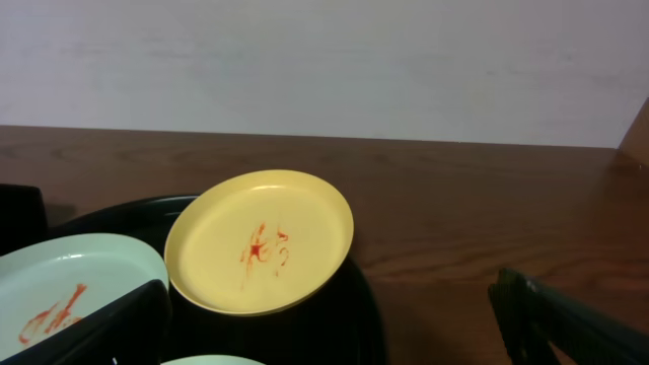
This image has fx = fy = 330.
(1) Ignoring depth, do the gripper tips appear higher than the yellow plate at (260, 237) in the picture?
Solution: No
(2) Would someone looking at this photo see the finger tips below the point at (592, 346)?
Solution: No
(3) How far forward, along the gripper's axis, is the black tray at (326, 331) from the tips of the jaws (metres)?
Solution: Approximately 0.117 m
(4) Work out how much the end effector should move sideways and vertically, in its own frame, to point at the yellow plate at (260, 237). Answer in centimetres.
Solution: 6.3 cm left and 11.8 cm down
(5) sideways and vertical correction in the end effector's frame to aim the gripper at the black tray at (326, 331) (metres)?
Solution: 0.003 m right and 0.147 m down
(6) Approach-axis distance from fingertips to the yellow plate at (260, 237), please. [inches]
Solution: Approximately 8.1 in
